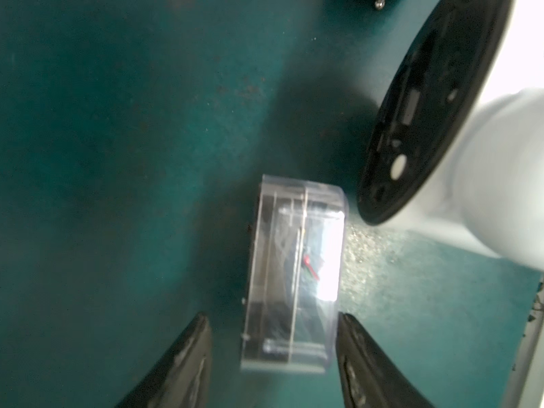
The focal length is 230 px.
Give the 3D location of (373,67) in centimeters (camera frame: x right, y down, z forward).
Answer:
(6.0, -7.6, 13.3)

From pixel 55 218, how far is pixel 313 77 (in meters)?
0.16

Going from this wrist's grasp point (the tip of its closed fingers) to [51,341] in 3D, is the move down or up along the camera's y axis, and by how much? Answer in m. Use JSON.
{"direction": "down", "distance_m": 0.019}

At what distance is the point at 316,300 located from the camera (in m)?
0.07

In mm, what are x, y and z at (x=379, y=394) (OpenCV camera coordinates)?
(29, 49, 64)

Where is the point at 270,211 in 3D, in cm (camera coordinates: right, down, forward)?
(0.0, 0.2, 7.1)

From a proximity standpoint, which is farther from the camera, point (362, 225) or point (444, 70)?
point (362, 225)

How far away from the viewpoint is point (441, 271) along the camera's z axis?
0.14 meters

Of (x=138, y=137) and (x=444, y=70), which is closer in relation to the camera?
(x=444, y=70)

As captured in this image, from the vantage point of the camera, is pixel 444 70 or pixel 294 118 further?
pixel 294 118

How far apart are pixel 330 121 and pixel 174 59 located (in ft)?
0.31

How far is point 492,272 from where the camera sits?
0.448 ft

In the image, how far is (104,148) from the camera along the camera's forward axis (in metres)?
0.12

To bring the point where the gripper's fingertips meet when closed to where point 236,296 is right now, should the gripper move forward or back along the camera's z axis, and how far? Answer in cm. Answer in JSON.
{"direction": "forward", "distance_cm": 3.1}

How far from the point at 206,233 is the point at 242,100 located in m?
0.07

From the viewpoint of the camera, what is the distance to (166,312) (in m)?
0.13

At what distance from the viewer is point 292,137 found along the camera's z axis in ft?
0.43

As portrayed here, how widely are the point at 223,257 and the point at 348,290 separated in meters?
0.07

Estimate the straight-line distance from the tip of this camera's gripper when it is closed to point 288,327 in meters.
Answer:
0.03

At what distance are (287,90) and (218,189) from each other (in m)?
0.07

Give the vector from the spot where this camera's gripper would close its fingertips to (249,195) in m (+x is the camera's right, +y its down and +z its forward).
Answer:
(-0.014, -0.052, 0.032)

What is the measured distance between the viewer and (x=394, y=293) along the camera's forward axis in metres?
0.13

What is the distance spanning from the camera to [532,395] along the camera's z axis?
138 millimetres

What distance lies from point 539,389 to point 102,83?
30.3cm

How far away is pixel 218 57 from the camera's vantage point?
128 millimetres
